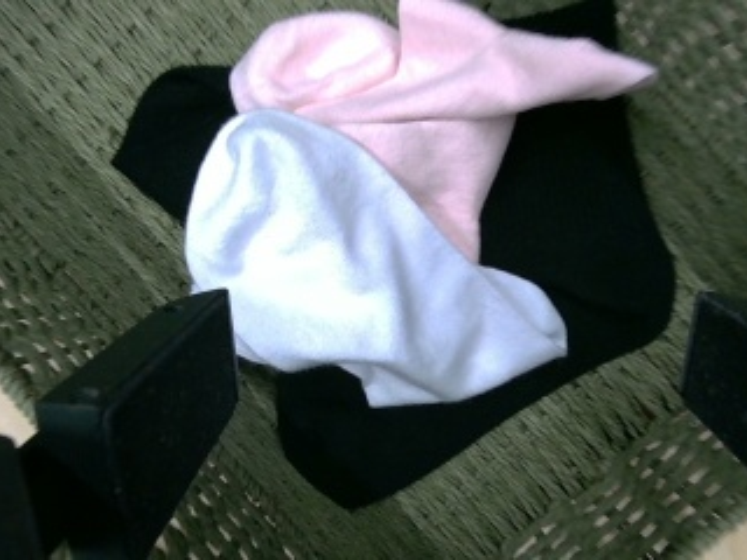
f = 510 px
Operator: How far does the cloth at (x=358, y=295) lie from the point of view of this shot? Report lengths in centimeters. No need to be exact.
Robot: 17
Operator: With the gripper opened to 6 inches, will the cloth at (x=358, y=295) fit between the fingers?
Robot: yes
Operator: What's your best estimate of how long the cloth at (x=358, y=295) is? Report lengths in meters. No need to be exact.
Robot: 0.13
